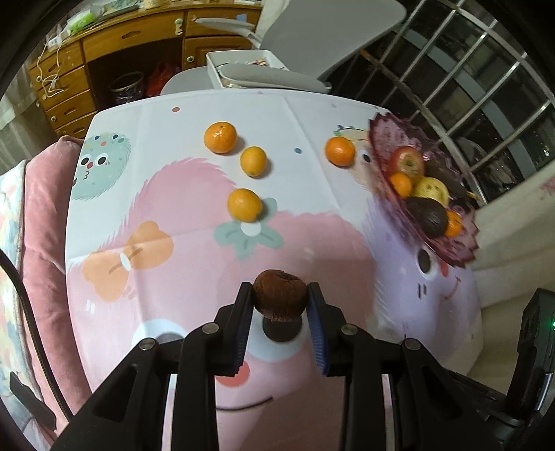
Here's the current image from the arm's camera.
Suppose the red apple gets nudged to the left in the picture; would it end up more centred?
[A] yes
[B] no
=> A
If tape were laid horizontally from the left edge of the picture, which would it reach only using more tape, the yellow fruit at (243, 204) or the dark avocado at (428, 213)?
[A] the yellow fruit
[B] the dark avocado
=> B
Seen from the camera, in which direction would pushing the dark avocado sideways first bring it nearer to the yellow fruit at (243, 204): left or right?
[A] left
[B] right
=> A
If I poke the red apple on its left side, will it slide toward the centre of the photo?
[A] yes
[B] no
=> B
